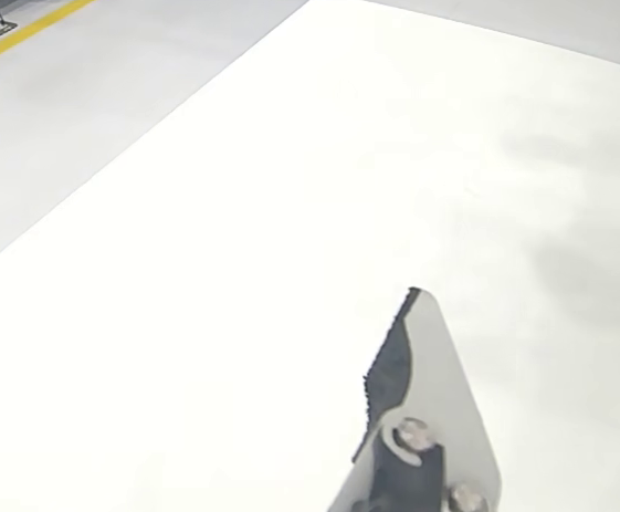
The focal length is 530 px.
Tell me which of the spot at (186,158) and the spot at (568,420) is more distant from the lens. the spot at (186,158)
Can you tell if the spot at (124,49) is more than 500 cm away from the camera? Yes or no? no
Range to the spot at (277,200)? 47.8 cm
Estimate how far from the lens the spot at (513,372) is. 39.9 cm
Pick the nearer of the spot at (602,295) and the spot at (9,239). the spot at (602,295)
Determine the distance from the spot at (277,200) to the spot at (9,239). 97.8 cm
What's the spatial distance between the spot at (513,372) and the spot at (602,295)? 11.5 cm
